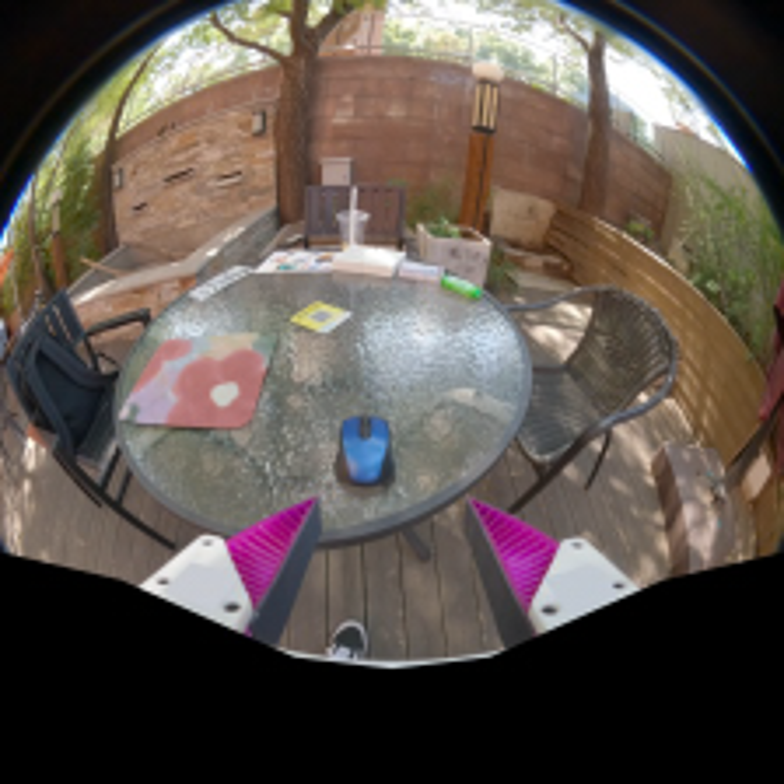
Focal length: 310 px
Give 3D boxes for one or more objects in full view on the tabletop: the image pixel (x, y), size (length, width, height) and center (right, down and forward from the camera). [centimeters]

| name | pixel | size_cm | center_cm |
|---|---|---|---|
| blue computer mouse | [365, 453] | [7.4, 5.8, 3.4] | [-3.0, 6.7, 32.5] |

